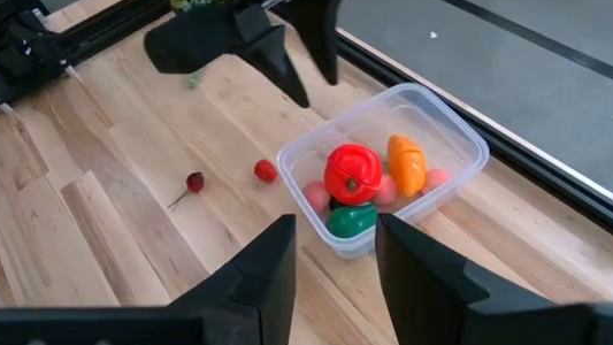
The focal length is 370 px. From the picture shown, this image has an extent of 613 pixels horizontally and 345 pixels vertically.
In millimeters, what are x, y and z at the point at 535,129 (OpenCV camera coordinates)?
(952, -180, 1542)

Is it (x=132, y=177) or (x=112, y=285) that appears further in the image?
(x=132, y=177)

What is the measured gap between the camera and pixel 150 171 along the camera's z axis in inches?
18.61

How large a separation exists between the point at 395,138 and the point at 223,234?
0.22m

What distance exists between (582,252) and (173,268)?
41.3 centimetres

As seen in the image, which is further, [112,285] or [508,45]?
[508,45]

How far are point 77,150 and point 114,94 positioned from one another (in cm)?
10.4

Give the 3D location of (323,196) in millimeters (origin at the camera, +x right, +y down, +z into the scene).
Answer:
(18, 24, 390)

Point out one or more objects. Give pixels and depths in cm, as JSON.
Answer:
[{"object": "tub", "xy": [358, 240], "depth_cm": 31.0}]

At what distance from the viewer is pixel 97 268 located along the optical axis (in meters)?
0.41

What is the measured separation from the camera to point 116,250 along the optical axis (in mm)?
419

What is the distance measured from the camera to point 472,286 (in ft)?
0.21

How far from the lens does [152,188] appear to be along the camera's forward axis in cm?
45.9

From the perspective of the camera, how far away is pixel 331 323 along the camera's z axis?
354 mm

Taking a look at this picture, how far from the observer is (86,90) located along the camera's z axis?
1.879ft

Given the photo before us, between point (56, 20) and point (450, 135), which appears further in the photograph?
point (56, 20)

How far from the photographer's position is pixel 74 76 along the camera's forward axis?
0.59m

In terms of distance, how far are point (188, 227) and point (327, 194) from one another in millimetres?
165
